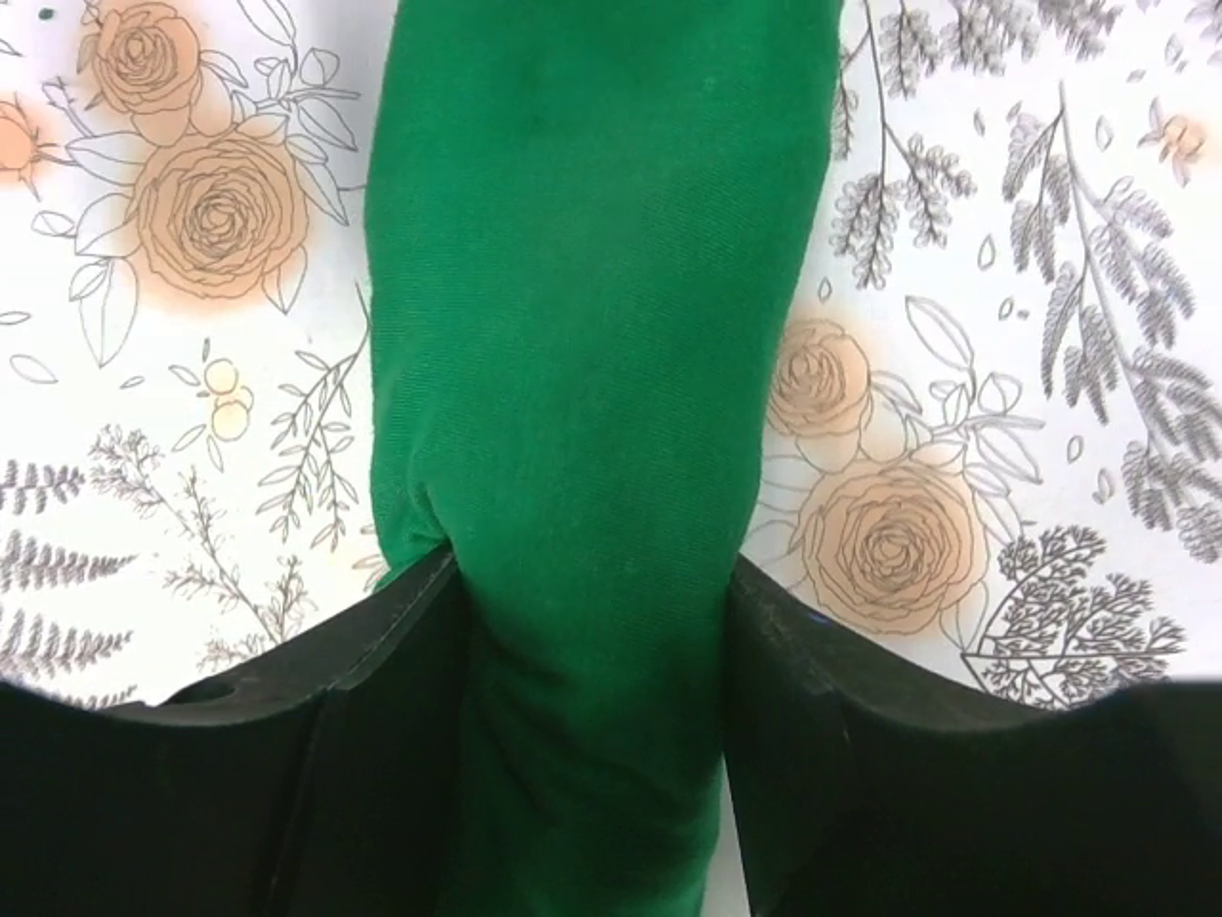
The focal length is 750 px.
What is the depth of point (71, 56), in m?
0.175
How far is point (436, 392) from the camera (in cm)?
12.0
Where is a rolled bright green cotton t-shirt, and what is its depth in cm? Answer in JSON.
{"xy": [592, 249], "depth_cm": 11.3}
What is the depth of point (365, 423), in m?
0.172
